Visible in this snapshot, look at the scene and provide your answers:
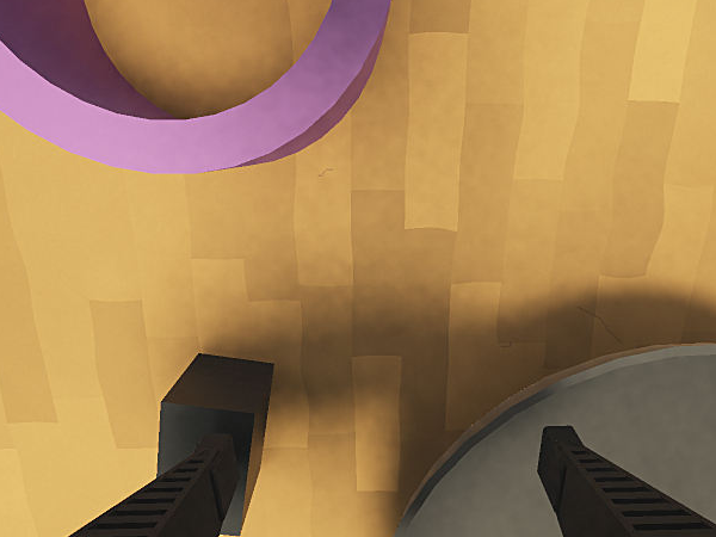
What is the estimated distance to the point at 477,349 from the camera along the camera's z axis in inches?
6.31

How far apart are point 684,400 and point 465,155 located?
0.12 meters

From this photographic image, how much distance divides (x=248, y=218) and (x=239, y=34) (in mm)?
55

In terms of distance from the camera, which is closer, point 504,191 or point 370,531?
point 504,191

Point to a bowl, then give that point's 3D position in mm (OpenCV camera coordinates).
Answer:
[658, 432], at (120, 65, 165)

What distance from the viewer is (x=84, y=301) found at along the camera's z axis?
0.509ft

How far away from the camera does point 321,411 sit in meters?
0.17

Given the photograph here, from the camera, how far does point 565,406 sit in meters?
0.16

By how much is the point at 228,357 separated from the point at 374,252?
65 mm

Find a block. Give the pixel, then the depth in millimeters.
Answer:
[217,411], 131 millimeters

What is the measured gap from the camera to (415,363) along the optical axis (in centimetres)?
16.2

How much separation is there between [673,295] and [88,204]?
206mm

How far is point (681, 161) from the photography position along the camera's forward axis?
14.2 centimetres

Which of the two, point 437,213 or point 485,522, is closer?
point 437,213

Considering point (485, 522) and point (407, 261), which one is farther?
point (485, 522)

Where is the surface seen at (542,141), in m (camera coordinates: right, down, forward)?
(0.061, -0.042, 0.141)

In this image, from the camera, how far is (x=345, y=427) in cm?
16.9

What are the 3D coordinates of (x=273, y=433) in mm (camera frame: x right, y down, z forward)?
(-32, 64, 169)

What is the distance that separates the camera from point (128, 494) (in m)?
0.18
